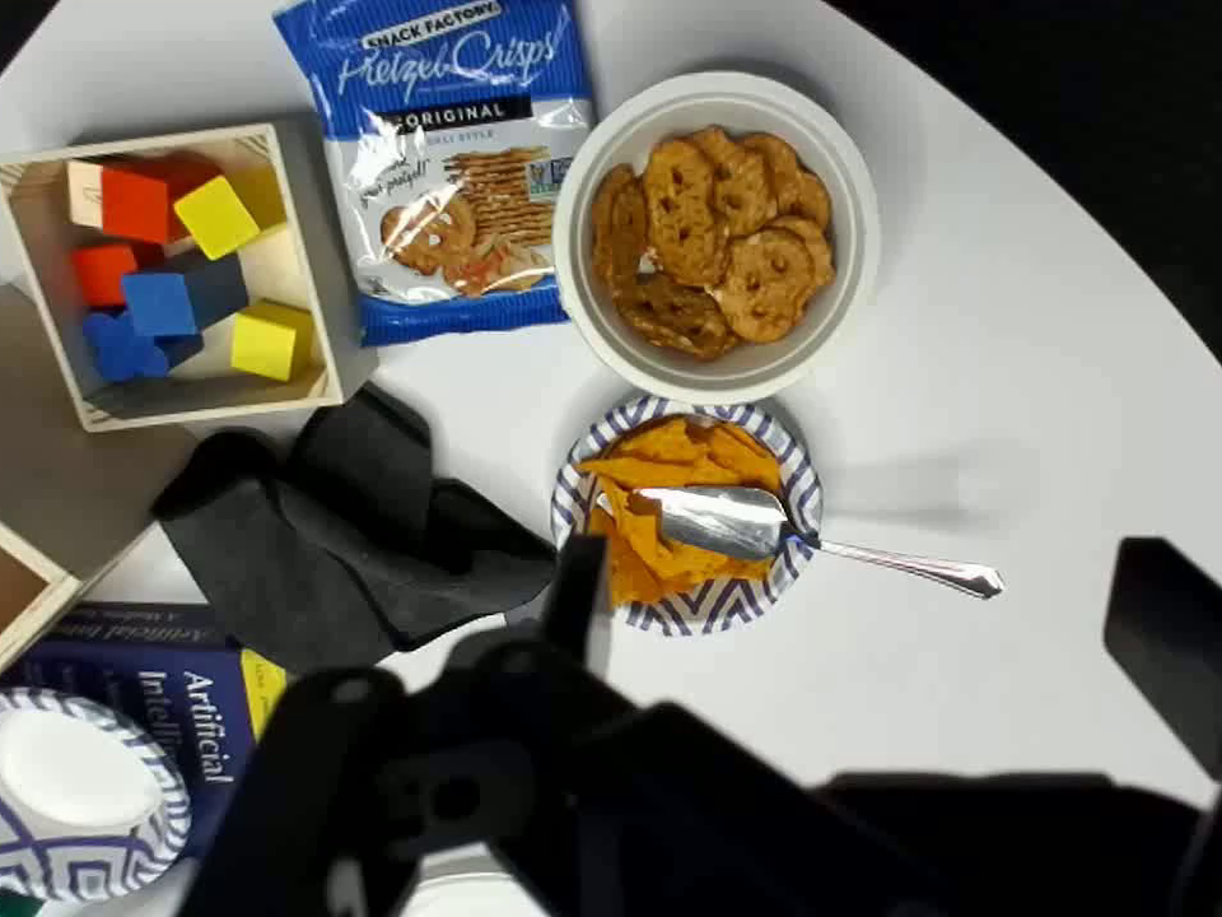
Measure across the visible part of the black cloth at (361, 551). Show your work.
Physical size ~ 14.0 cm
Opposite edges: (309, 422), (401, 649)
Apparent size = sqrt((401 - 309)**2 + (649 - 422)**2) = 245 px
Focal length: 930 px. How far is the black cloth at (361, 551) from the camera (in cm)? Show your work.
Depth = focal length * physical size / apparent size = 930 * 14.0 / 245 = 53.1 cm
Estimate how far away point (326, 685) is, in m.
0.106
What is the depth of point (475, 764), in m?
0.113
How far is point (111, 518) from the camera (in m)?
0.445
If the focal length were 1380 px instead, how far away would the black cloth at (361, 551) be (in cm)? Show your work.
Depth = focal length * physical size / apparent size = 1380 * 14.0 / 245 = 78.9 cm
